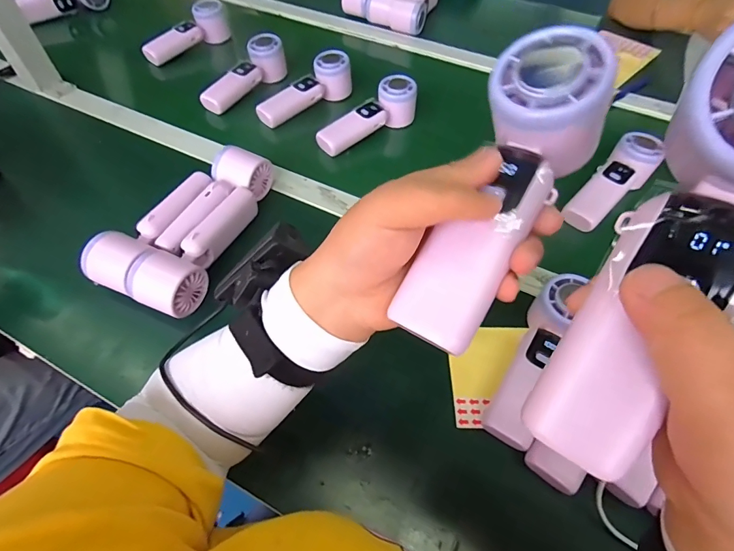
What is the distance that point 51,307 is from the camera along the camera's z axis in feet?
1.39

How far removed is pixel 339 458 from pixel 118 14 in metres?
1.01

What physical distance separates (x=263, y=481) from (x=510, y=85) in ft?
1.40

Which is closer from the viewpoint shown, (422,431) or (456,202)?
(456,202)

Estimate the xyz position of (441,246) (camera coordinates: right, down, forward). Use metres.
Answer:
(0.036, -0.014, 0.195)

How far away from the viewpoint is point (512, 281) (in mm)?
191

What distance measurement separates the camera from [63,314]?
16.56 inches

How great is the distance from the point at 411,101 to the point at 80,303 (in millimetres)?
497

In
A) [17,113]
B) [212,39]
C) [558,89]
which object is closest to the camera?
[558,89]

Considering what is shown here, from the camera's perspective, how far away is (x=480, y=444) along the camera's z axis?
1.454ft

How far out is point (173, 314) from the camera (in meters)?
0.39

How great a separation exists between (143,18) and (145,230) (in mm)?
769

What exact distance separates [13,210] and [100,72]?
1.629ft

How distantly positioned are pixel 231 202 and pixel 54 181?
37.3 centimetres

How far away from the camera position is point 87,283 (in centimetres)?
43.1

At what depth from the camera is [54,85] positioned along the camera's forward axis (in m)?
0.65

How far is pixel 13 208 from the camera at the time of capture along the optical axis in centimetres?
58.6

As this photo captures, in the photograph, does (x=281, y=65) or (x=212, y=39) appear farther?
(x=212, y=39)

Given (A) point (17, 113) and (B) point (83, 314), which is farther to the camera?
(A) point (17, 113)

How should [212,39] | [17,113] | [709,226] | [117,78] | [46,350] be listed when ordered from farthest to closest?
[117,78], [212,39], [17,113], [46,350], [709,226]

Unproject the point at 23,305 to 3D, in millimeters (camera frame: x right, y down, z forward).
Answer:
(-369, 33, 432)

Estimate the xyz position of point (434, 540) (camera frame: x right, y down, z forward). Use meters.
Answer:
(0.052, 0.204, 0.309)

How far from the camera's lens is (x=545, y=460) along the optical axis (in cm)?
32.4
